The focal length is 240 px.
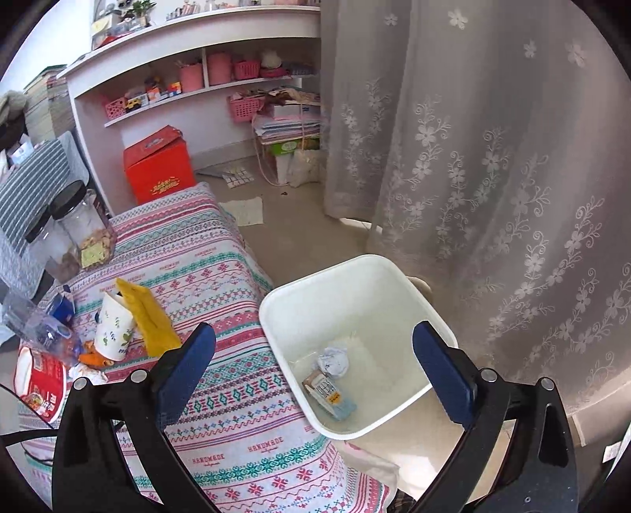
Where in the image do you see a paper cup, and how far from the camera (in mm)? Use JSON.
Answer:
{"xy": [114, 330], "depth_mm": 222}

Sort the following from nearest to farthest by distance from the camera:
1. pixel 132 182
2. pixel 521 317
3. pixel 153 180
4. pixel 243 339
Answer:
pixel 243 339
pixel 521 317
pixel 132 182
pixel 153 180

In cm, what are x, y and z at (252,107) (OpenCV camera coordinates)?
(-28.6, -67.3, 91.2)

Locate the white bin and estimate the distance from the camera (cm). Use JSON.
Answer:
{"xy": [355, 276], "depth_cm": 40.1}

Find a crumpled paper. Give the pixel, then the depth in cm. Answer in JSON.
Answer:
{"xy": [333, 361], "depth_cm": 47.0}

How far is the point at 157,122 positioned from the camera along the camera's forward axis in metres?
0.873

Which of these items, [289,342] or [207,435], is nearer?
[207,435]

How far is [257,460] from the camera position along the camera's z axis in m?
0.190

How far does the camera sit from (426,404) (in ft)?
1.486

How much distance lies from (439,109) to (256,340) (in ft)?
1.574

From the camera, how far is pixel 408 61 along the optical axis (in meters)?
0.327

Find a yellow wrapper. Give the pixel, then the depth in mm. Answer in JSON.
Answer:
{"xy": [152, 320], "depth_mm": 257}

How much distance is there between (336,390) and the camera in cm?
45.4

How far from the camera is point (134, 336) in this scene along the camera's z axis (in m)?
0.276

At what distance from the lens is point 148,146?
74.3 centimetres

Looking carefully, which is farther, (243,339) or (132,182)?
(132,182)

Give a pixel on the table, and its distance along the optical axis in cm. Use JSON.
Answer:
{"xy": [237, 434], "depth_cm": 21.0}

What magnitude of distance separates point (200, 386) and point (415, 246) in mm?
542

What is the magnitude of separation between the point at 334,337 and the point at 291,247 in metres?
0.361

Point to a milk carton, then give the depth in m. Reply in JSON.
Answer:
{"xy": [329, 395], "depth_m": 0.447}

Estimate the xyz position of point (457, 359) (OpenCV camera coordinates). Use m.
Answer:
(0.050, 0.036, 0.070)

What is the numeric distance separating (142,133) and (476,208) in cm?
138.2

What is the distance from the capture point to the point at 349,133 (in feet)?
2.002
